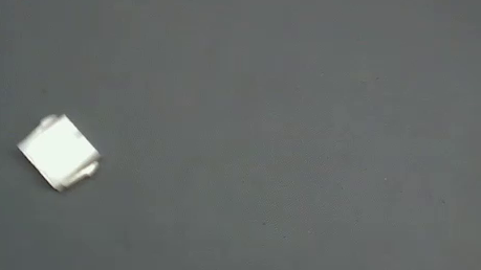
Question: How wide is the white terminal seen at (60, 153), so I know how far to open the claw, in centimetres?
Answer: 3.1 centimetres

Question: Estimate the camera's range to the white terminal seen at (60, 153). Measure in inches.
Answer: 11.1 inches

